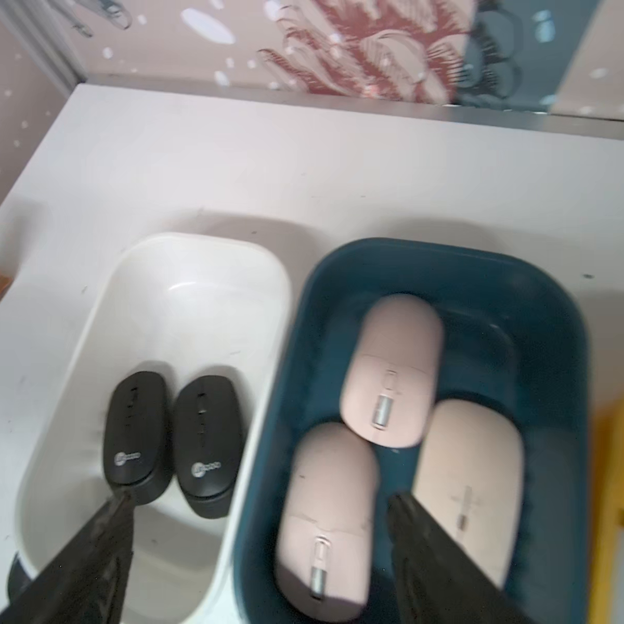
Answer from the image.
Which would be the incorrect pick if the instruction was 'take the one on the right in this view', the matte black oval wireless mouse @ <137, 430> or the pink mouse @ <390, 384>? the matte black oval wireless mouse
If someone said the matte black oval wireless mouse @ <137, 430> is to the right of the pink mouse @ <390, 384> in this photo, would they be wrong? yes
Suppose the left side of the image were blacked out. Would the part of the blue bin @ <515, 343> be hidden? no
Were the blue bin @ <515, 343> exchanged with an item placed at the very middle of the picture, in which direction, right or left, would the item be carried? right
